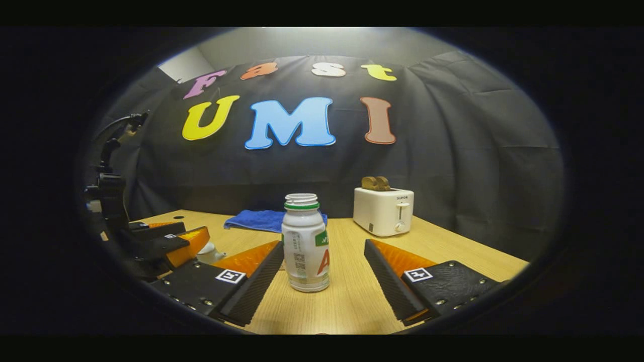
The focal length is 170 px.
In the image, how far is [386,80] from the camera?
0.68 m

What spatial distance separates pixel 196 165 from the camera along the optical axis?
2.181 ft

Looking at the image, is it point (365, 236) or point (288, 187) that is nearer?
point (365, 236)

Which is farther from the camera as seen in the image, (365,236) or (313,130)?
(313,130)

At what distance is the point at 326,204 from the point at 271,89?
758mm

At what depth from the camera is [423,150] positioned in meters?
0.71

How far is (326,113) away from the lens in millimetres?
692

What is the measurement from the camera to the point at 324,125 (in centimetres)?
69.6

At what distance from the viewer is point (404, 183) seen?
72.2cm

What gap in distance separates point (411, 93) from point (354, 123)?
0.48 metres

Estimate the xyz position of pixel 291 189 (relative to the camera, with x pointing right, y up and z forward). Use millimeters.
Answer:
(-119, 39, 728)

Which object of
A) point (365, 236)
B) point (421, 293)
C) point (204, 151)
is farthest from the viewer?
point (204, 151)

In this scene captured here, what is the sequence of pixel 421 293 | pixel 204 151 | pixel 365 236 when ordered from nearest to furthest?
pixel 421 293, pixel 365 236, pixel 204 151

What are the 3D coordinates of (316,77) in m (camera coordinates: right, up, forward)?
(-0.007, 0.739, 0.681)

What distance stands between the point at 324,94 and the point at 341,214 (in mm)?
682

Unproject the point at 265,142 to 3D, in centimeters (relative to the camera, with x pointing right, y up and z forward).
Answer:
(-24.3, 28.5, 70.4)

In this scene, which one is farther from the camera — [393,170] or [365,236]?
[393,170]

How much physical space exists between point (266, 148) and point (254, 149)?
2.47 inches

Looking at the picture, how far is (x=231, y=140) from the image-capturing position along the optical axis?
2.360 ft

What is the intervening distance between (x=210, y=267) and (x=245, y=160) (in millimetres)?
754

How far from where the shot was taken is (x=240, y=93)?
696 millimetres

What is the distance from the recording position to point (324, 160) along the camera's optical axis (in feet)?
2.34

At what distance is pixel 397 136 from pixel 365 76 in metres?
0.46
